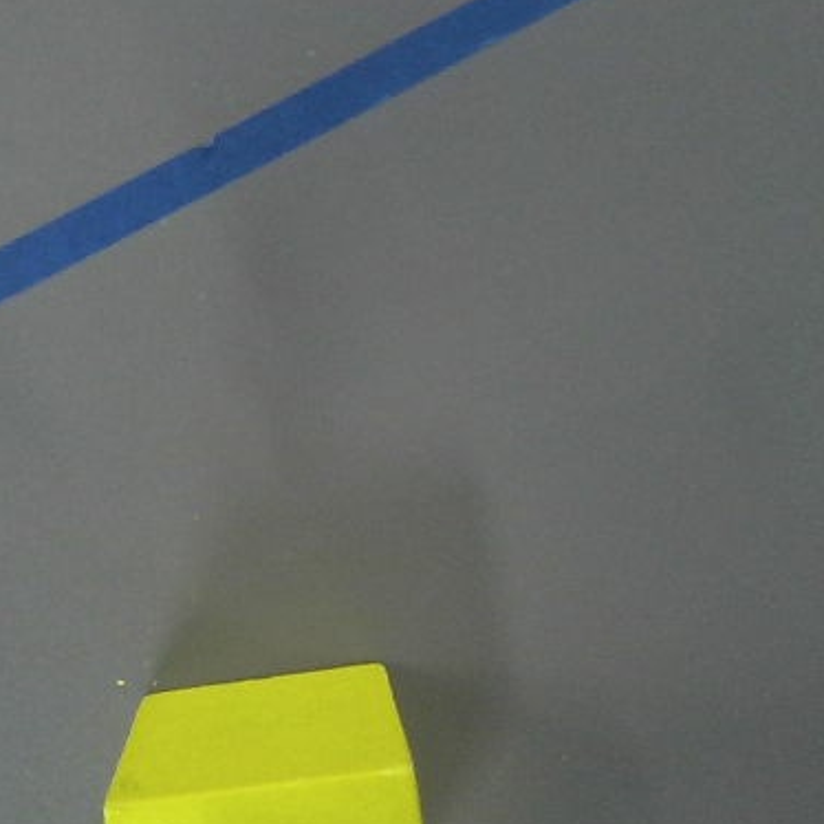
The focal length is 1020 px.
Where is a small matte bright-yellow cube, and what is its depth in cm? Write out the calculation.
Location: (269, 774)
Edge pixels: (117, 768), (413, 768)
Span in pixels = 413 - 117 = 296 px
Real span ≈ 4.5 cm
Distance from the camera = focal length × real span / span in pixels = 1020 × 4.5 / 296 = 15.5 cm
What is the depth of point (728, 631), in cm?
19.2
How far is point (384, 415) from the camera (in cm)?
18.8
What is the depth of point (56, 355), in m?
0.187
